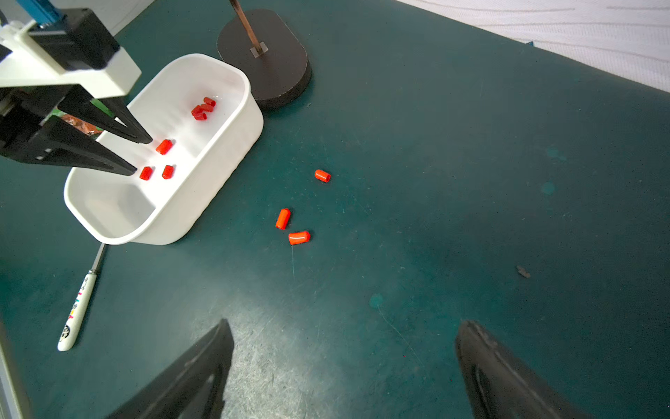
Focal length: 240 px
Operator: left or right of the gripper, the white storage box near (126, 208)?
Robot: Left for the white storage box near (126, 208).
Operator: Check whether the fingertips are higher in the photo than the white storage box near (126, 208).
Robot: Nope.
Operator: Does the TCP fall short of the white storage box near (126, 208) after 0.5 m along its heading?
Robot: nope
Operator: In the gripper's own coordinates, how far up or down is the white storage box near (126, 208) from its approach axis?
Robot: Move the gripper 0.066 m down.
